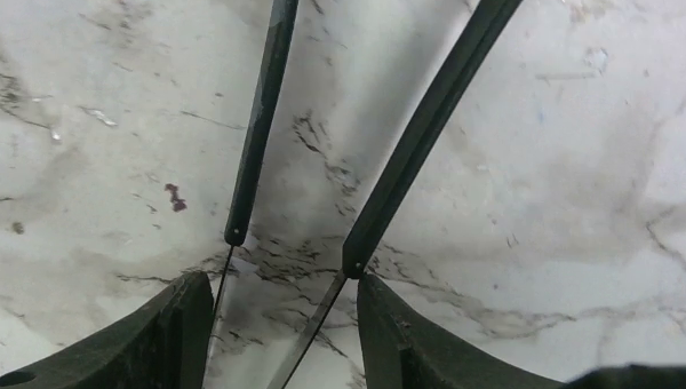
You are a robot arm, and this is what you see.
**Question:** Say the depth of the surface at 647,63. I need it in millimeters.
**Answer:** 154 mm.

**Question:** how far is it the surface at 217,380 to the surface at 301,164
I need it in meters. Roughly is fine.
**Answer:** Straight line: 0.09 m.

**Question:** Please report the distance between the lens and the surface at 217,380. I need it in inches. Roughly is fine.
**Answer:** The camera is 7 in from the surface at 217,380.

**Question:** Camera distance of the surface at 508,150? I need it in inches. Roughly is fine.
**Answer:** 6 in from the camera.

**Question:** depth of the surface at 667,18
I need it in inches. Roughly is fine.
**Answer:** The camera is 6 in from the surface at 667,18.

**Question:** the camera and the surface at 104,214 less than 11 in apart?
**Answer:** Yes.

